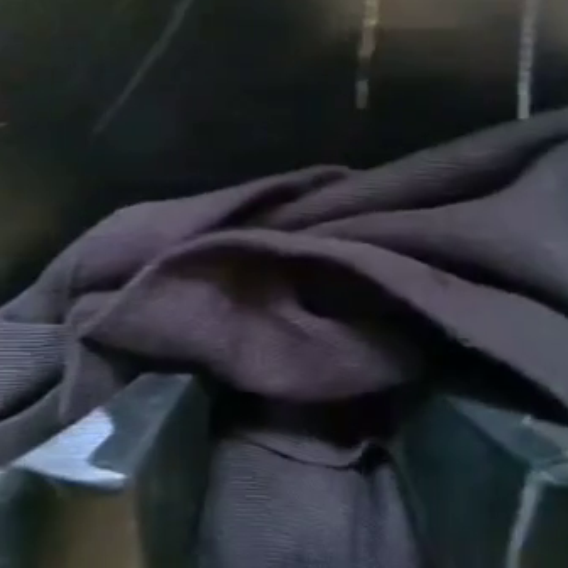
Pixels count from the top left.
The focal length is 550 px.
Operator: What's the left-right and up-down distance between where the gripper is pointing and the dark towel near <460, 213>?
Robot: Right by 2 centimeters; up by 3 centimeters.
